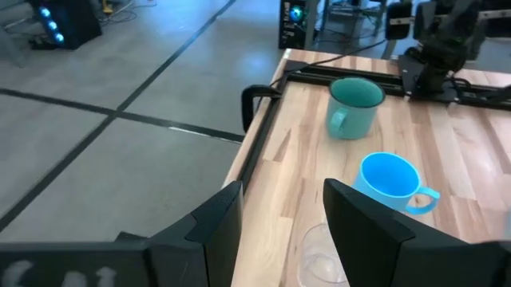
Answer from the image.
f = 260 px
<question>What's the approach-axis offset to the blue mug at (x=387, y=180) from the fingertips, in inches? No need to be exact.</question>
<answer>The approach depth from the fingertips to the blue mug at (x=387, y=180) is about 11 inches.</answer>
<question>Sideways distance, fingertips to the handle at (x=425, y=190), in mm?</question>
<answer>The lateral move that lines the hand up with the handle at (x=425, y=190) is 235 millimeters to the right.</answer>
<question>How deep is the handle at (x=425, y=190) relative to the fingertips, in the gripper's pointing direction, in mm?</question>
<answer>The approach depth from the fingertips to the handle at (x=425, y=190) is about 237 millimeters.</answer>
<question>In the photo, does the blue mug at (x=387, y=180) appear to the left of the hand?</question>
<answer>no</answer>
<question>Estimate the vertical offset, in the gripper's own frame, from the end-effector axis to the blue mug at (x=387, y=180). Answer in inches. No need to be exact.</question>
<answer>The TCP, moving up or down in the gripper's own frame to center on the blue mug at (x=387, y=180), needs to go 6 inches down.</answer>
